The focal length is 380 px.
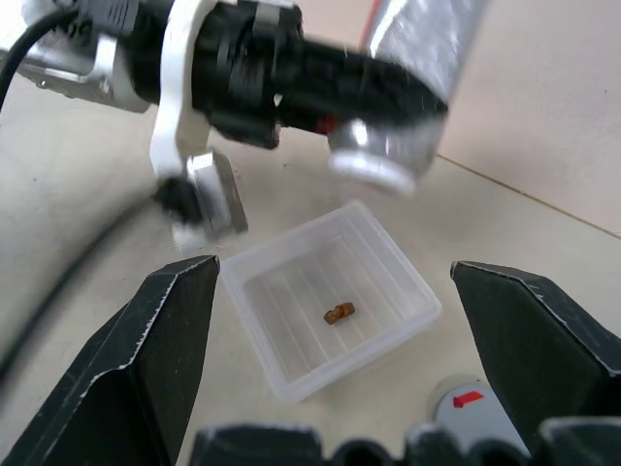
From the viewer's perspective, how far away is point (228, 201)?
15.8 cm

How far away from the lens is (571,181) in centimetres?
29.2

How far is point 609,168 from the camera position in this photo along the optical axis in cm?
29.5

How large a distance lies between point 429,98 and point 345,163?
4.2cm

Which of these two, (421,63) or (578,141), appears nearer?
(421,63)

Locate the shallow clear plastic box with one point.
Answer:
(330, 308)

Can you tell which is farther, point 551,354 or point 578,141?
point 578,141

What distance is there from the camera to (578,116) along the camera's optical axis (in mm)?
327

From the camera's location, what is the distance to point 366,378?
0.730 feet

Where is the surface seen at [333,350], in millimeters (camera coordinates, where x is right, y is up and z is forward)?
(17, -73, 234)

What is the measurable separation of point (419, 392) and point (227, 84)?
0.189 meters

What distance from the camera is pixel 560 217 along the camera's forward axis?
0.904ft

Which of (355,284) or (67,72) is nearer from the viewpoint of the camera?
(67,72)

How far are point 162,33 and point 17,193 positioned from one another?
26.9cm

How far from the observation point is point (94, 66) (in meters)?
0.152

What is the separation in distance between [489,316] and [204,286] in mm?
67

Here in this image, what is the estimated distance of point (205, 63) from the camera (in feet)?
0.484

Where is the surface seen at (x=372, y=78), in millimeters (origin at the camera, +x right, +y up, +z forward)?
(26, 59, 146)
